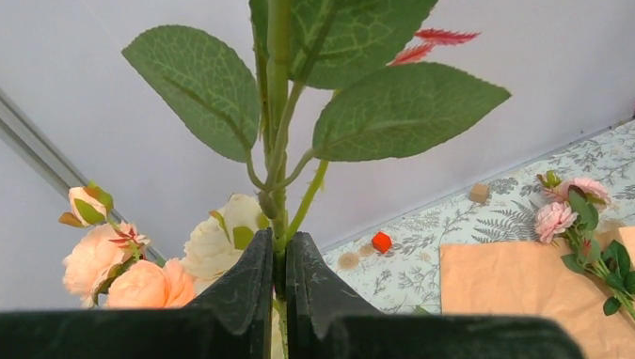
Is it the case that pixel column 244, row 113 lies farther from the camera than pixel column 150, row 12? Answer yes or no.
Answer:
no
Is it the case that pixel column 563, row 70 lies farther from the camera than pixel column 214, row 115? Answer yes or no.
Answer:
yes
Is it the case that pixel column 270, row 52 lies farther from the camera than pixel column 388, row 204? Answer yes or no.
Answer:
no
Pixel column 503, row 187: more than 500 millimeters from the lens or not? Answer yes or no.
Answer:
yes
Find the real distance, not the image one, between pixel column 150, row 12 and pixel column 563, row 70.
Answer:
640 millimeters
